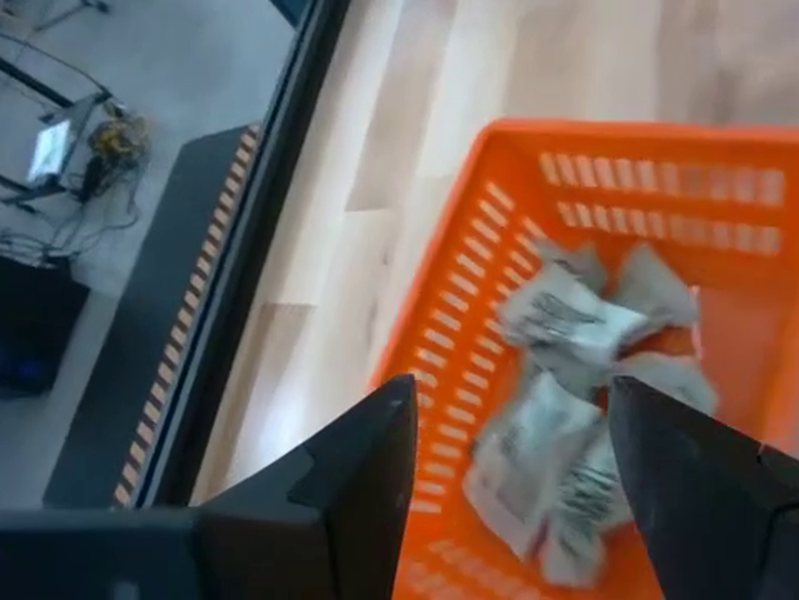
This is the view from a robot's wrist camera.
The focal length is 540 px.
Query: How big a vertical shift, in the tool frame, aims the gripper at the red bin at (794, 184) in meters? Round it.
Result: up by 0.04
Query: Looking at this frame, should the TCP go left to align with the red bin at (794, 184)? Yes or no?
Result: no
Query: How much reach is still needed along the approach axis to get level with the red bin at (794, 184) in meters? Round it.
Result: 0.05
